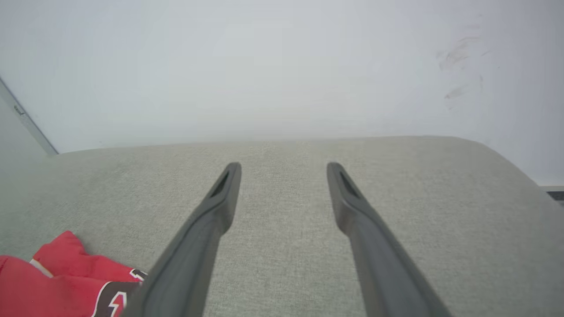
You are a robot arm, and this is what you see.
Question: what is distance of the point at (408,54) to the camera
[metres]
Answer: The point at (408,54) has a depth from the camera of 0.488 metres.

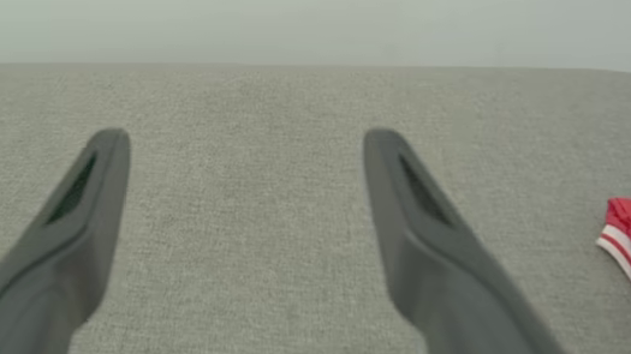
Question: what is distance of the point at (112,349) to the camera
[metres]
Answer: The point at (112,349) has a depth from the camera of 0.277 metres.

